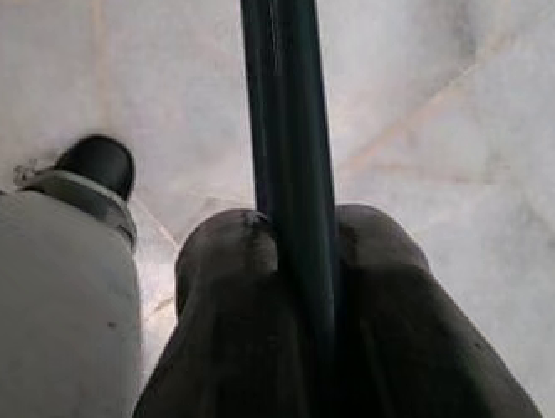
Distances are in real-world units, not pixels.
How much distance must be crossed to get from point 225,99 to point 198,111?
0.088ft

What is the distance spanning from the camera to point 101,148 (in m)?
0.578

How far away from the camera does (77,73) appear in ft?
1.908

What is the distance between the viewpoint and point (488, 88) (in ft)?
2.282

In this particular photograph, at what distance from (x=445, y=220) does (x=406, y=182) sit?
60 mm

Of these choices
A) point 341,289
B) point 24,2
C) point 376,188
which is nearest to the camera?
point 341,289

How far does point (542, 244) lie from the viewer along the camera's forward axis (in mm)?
746

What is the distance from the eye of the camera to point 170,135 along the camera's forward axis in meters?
0.608

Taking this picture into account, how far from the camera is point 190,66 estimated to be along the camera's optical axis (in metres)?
0.605

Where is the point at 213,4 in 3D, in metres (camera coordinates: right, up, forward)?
(-0.059, 0.187, 0.609)

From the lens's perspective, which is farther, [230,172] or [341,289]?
[230,172]

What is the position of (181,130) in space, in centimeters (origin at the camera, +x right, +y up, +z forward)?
(-8.8, 7.2, 61.0)

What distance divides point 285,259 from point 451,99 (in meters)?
0.645

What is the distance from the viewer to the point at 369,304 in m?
0.069

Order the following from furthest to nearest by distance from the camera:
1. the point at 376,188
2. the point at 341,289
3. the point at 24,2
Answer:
the point at 376,188 → the point at 24,2 → the point at 341,289

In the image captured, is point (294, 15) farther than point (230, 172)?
No

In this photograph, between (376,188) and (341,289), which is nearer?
(341,289)

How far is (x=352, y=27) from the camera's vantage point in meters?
0.648

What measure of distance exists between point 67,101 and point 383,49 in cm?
30.1

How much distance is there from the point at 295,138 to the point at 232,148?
55.1 centimetres

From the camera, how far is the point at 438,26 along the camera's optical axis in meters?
0.669

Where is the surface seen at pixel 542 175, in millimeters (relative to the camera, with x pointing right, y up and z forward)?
(267, 35, 731)
